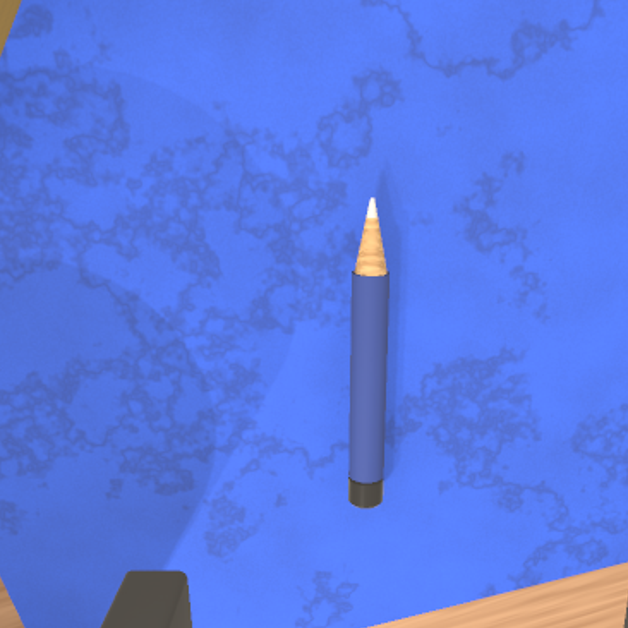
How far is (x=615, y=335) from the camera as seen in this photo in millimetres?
223

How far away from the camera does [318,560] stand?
243 millimetres

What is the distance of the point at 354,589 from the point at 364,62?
0.162 metres

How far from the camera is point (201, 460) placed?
23.5cm

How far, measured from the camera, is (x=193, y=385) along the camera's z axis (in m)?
0.229

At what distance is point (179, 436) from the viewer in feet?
0.765

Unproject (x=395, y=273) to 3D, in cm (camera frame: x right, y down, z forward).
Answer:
(2.4, -1.1, 21.9)

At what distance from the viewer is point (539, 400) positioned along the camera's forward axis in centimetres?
22.8

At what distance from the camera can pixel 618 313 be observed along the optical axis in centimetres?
22.1

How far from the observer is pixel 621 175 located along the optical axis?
0.211 m

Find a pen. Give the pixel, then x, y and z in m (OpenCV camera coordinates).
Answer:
[368,368], at (0.015, 0.015, 0.215)

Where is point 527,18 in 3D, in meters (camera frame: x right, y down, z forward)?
(0.056, -0.077, 0.201)
